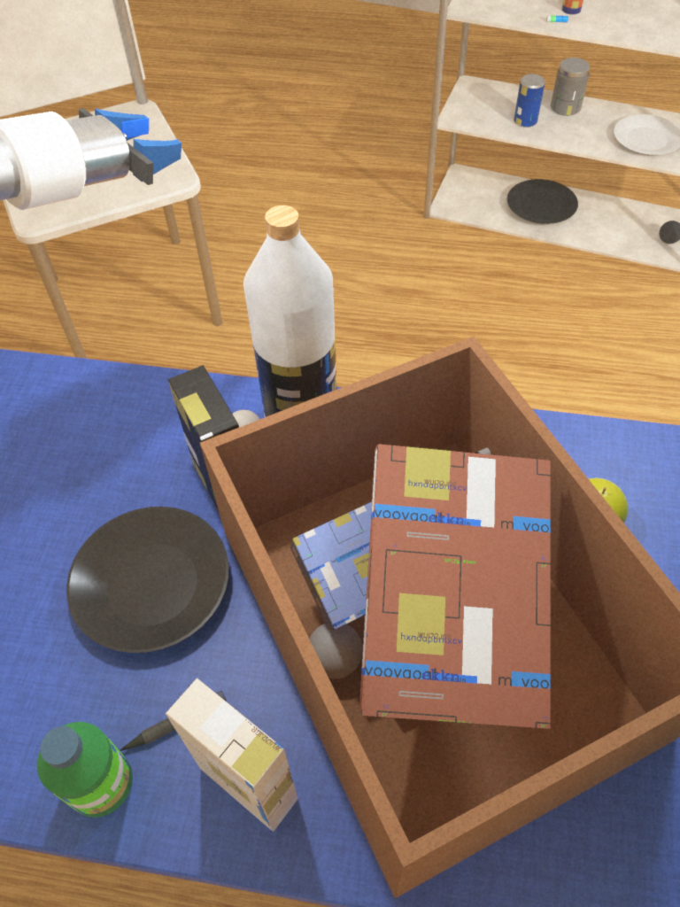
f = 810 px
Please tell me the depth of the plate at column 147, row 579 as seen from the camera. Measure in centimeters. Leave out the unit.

86.4

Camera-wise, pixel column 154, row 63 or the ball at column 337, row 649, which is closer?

ball at column 337, row 649

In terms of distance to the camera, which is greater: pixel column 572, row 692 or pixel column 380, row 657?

pixel column 572, row 692

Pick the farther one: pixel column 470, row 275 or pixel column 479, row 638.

pixel column 470, row 275

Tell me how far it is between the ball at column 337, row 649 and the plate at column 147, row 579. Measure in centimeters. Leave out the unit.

23.4

